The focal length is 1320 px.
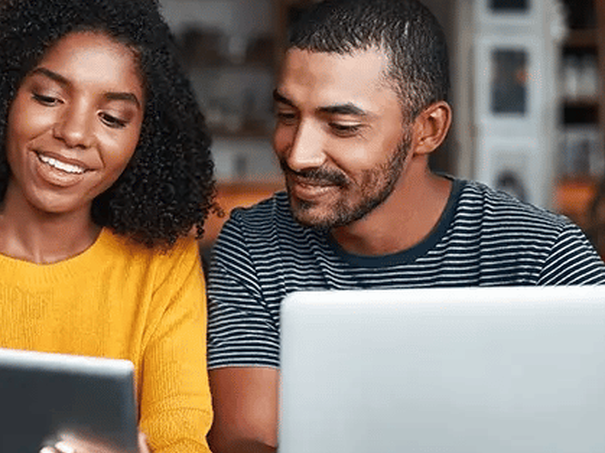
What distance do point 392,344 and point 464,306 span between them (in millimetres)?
67

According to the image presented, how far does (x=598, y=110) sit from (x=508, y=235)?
624 centimetres

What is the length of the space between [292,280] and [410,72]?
317mm

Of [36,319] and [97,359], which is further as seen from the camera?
[36,319]

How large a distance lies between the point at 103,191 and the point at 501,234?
537 mm

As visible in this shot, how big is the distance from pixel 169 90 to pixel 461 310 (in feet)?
2.65

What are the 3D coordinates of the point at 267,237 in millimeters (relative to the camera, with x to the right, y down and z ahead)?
(-48, 15, 1818)

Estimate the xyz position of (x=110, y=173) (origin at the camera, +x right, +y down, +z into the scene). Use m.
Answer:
(-0.24, -0.07, 1.68)

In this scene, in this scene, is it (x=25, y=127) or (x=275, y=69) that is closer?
(x=25, y=127)

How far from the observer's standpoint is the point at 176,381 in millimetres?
1631

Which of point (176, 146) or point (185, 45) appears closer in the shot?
point (176, 146)

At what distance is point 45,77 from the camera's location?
5.40ft

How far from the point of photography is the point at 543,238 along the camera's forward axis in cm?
179

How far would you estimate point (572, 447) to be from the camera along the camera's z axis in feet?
3.73

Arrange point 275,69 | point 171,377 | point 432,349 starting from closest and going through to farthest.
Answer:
1. point 432,349
2. point 171,377
3. point 275,69

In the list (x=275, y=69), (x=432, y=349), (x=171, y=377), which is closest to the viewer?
(x=432, y=349)

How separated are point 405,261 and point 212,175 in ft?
1.09

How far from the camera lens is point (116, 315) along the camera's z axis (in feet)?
5.63

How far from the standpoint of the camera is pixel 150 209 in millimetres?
1779

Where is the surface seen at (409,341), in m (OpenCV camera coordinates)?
(0.09, 0.09, 1.09)

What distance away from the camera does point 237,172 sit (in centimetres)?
744

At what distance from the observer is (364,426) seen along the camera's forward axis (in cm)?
110

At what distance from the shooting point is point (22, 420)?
1.14 meters
